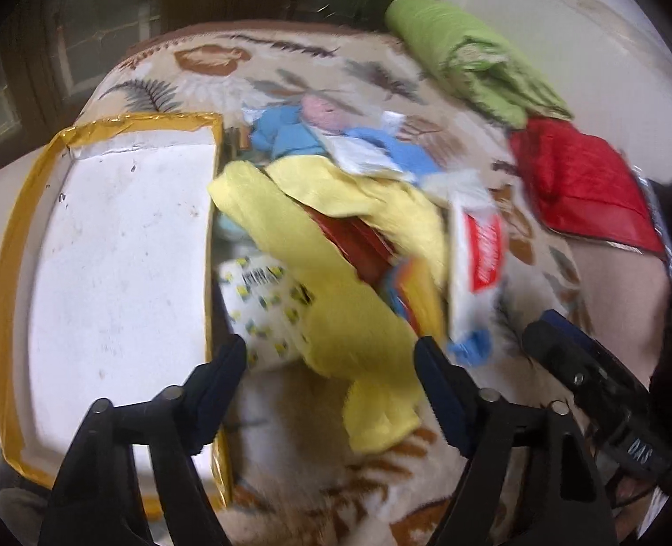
The surface at (x=176, y=153) closer than the surface at (x=281, y=269)? True or false? -> False
How far is the surface at (x=185, y=316) to the surface at (x=554, y=336)? Round it. Don't use digits. -> Twenty-one centimetres
What's the depth of the surface at (x=554, y=336) in this frame? Round it. Don't use digits. -> Ten centimetres
What is the range offset of the surface at (x=560, y=281) behind the surface at (x=185, y=316)? Round it. Don't use digits. -> Fourteen centimetres
